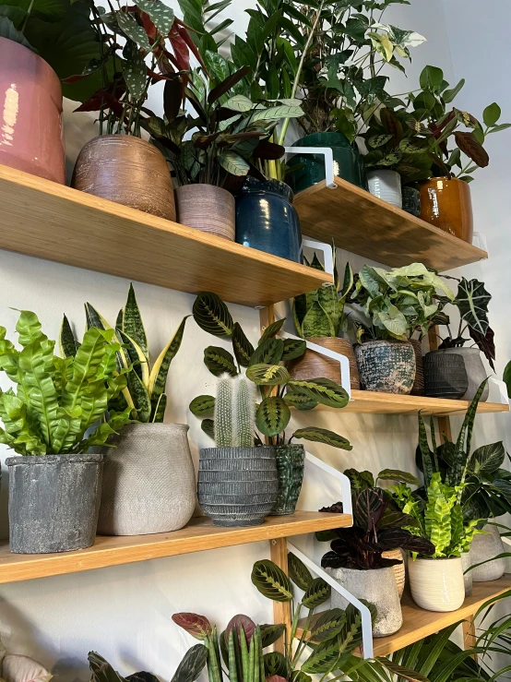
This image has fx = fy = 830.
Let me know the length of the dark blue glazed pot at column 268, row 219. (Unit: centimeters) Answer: ~19.3 centimeters.
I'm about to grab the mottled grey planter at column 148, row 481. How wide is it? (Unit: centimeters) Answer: ~19.4 centimeters.
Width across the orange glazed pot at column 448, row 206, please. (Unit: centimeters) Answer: ~14.5 centimeters.
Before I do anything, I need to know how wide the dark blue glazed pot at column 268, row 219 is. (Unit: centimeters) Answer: ~12.8 centimeters.
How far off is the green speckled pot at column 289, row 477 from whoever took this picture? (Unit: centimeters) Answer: ~162.2 centimeters.
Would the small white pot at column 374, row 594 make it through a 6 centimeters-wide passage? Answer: Nope.
